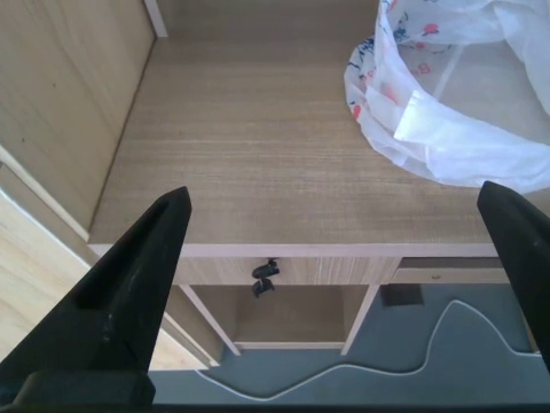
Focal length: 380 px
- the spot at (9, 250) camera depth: 360 mm.
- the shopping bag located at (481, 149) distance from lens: 285 mm.
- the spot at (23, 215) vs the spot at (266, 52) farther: The spot at (266, 52).
